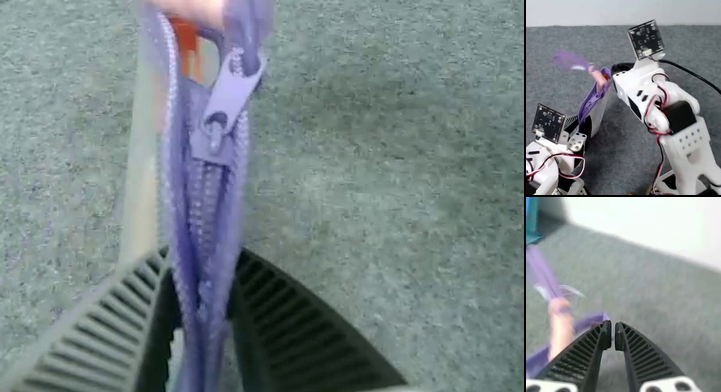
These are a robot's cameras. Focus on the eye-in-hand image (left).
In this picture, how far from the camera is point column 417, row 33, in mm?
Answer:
Looks like 396 mm.
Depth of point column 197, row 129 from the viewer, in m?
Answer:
It's about 0.116 m away.
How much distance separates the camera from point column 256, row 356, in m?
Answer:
0.092 m, roughly.
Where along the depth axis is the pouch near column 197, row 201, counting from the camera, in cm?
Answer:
Around 11.6 cm.
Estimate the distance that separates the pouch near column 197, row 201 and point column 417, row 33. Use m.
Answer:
The distance is about 0.333 m.
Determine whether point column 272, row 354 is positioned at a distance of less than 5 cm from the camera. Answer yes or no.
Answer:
No.
